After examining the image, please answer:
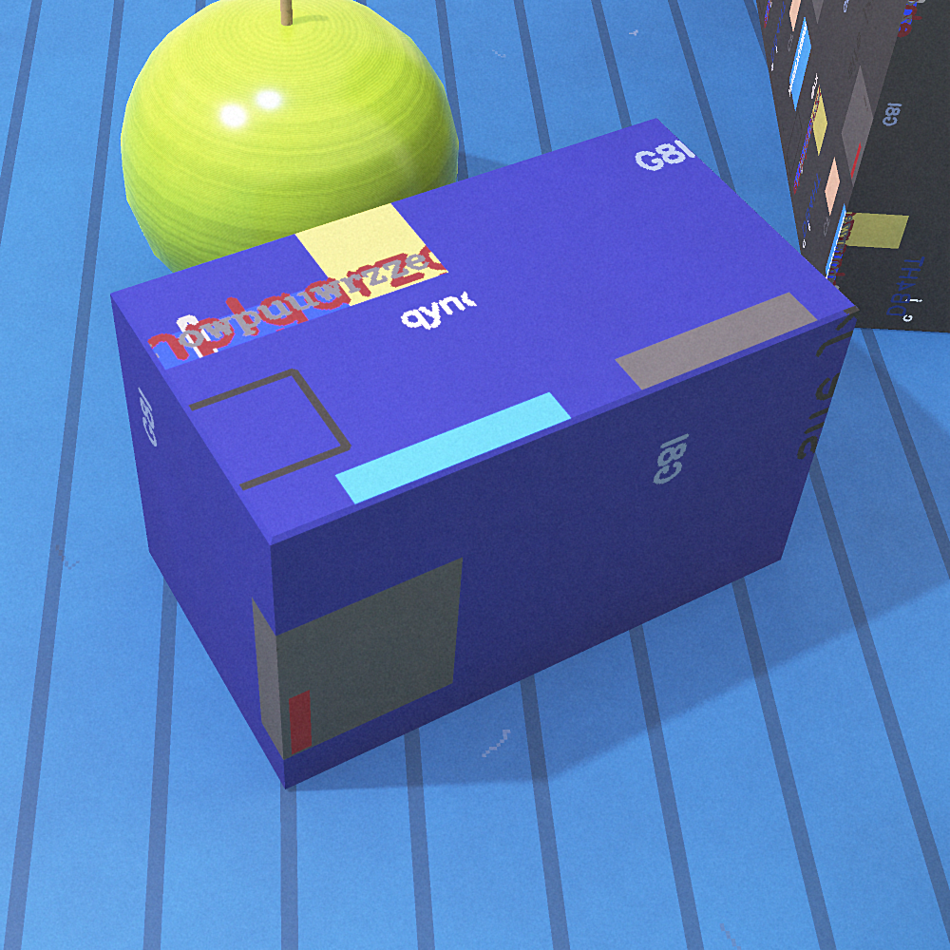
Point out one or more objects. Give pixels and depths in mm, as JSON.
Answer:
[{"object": "box", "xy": [472, 432], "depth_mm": 259}]

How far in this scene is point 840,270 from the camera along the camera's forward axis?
37.5 cm

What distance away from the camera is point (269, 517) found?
24.4 centimetres

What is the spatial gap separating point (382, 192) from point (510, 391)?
0.290 feet

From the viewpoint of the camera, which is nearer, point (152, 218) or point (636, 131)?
point (636, 131)

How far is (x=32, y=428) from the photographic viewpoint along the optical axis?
1.155 ft

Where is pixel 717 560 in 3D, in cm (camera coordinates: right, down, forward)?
(4.9, 1.7, 32.3)

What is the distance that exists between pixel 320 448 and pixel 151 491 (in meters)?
0.06

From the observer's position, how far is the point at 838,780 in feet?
1.00

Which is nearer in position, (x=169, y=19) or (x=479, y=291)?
(x=479, y=291)

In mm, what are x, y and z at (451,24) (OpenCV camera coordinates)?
(-7, -132, 468)

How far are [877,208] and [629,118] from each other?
0.10 metres

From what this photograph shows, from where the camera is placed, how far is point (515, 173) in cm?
30.5

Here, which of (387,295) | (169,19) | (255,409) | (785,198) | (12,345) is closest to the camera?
(255,409)

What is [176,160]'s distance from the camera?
334 millimetres

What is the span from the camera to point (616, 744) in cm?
30.6

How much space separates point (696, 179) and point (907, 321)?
10.3 centimetres

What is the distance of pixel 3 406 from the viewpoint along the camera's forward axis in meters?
0.36
